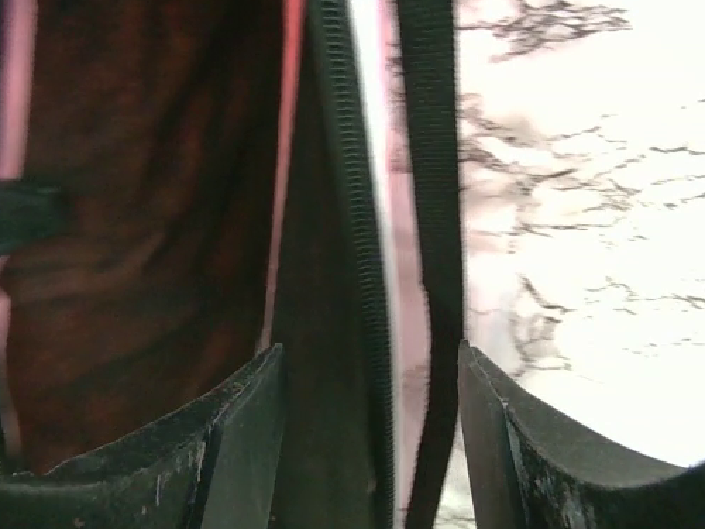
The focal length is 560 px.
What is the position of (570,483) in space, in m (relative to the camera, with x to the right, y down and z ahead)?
(0.024, 0.024, 0.059)

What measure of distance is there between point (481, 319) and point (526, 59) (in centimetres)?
13.8

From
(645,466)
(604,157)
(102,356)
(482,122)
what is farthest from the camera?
(482,122)

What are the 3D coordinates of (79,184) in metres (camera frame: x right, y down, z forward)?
(-0.077, -0.022, 0.162)

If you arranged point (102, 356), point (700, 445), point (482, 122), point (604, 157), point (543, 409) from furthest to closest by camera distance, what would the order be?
point (482, 122)
point (604, 157)
point (700, 445)
point (102, 356)
point (543, 409)

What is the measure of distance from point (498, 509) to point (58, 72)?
14.2 cm

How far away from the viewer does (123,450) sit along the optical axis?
8.6 centimetres

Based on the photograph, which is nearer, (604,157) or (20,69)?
(20,69)

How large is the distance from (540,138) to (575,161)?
2.2 centimetres

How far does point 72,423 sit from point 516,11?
279mm

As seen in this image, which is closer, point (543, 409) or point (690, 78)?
point (543, 409)

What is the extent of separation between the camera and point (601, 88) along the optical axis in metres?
0.268

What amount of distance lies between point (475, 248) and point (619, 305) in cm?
7.8

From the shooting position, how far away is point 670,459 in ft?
0.797

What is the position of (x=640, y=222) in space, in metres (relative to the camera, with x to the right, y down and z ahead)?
(0.138, -0.020, 0.256)

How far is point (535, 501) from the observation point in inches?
2.68

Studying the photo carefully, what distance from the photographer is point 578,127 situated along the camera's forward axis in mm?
272

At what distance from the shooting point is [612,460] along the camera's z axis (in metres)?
0.070

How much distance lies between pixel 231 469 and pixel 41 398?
11.1 centimetres

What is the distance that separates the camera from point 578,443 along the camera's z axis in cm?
7.9

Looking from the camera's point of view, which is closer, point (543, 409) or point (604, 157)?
point (543, 409)

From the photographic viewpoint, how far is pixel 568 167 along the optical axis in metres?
0.274

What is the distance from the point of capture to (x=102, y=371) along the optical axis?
194 millimetres
